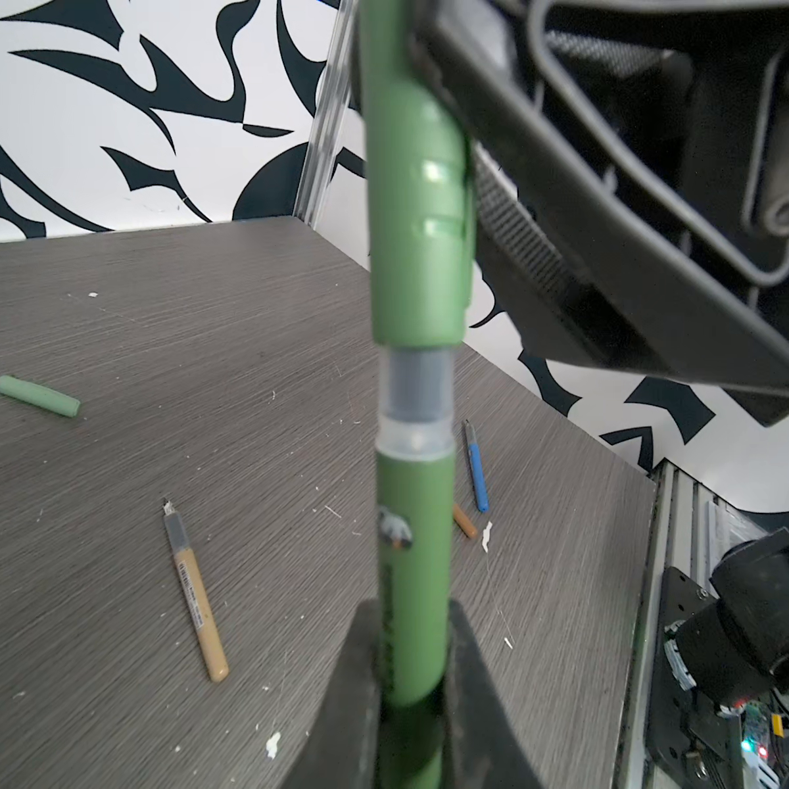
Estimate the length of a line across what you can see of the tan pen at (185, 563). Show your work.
Actual size ≈ 12.2 cm
Edge pixels: (166, 500), (221, 680)
Apparent size = √((221 − 166)² + (680 − 500)²) = 188 px
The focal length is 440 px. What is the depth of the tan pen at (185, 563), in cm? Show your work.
Depth = focal length × actual size ÷ apparent size = 440 × 12.2 ÷ 188 = 28.6 cm
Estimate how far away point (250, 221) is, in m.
0.72
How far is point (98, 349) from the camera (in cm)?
40.8
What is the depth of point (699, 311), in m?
0.07
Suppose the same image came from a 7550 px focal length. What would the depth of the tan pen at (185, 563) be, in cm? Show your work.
Depth = focal length × actual size ÷ apparent size = 7550 × 12.2 ÷ 188 = 489.9 cm
